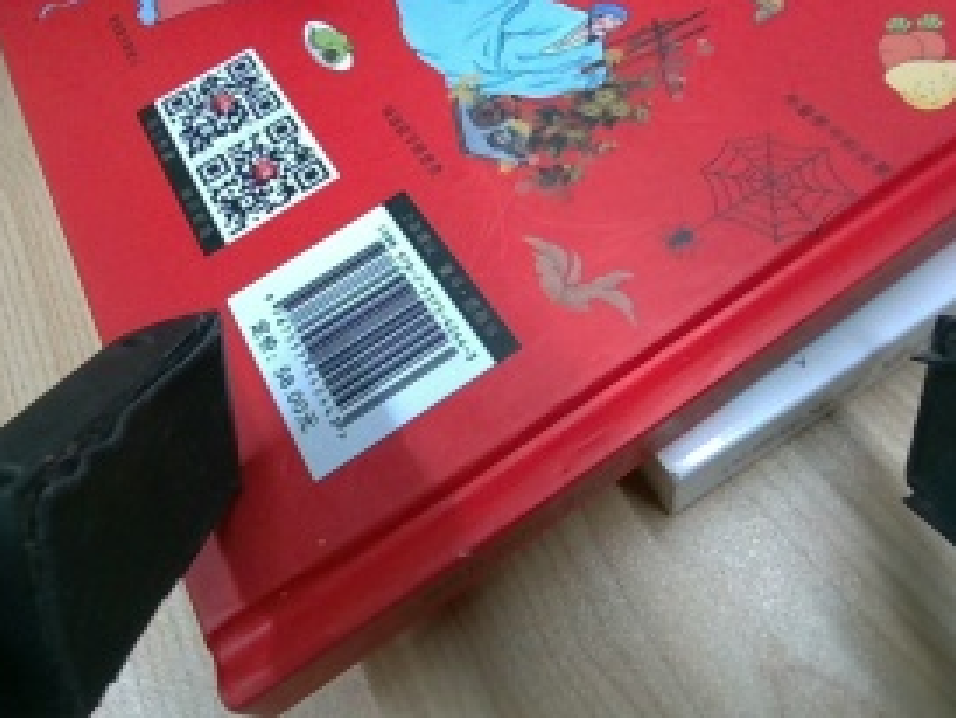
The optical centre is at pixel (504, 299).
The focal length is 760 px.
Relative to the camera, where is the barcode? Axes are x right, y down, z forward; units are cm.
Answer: (-1.7, 0.4, 9.9)
